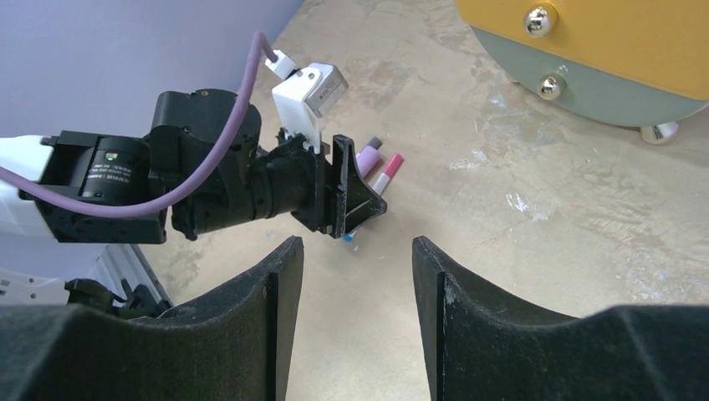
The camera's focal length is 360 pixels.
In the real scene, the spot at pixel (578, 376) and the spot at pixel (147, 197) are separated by 0.281 m, point to point.
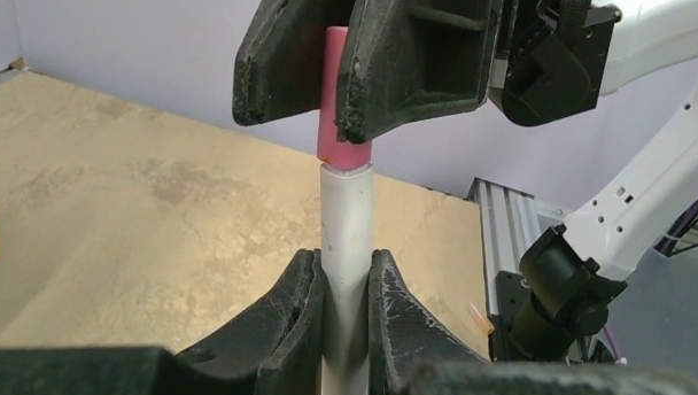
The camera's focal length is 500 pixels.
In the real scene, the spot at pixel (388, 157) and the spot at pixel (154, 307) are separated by 0.417 m, point to point.
